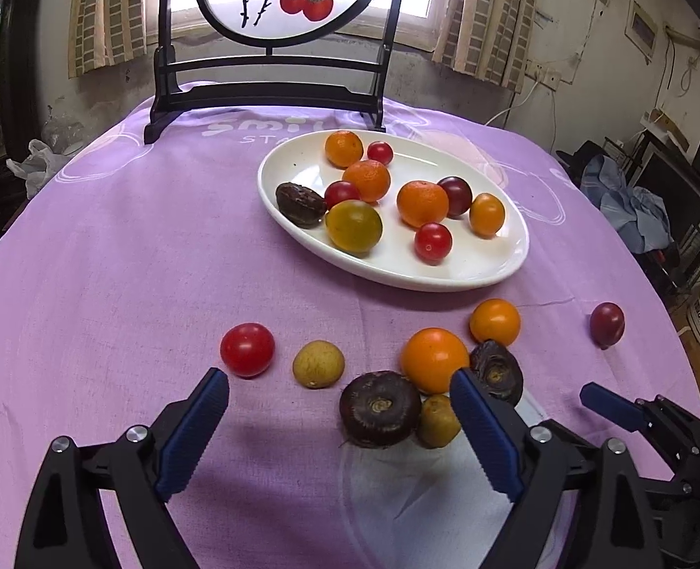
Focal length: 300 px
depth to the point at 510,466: 6.2 cm.
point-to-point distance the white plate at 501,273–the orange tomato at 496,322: 3.7 cm.
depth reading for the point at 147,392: 13.6 cm.
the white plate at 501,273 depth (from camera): 19.6 cm.
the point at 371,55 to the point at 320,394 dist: 108.0 cm.
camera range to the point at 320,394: 16.0 cm.
